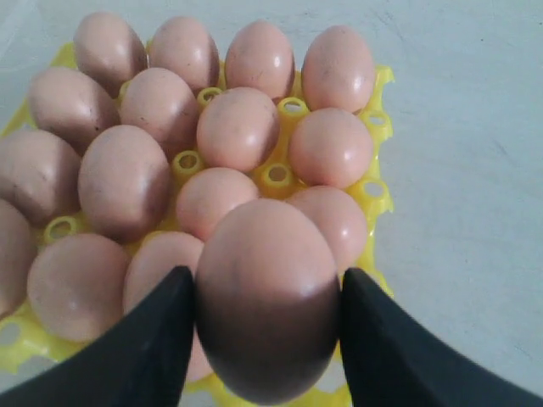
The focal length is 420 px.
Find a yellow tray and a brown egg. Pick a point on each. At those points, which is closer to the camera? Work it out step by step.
Yellow tray: at (276, 181), depth ≈ 21.0 cm
Brown egg: at (268, 281), depth ≈ 9.6 cm
Comparison: 9.6 < 21.0
Closer to the camera: brown egg
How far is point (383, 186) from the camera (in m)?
0.212
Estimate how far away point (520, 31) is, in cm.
33.7
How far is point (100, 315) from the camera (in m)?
0.169
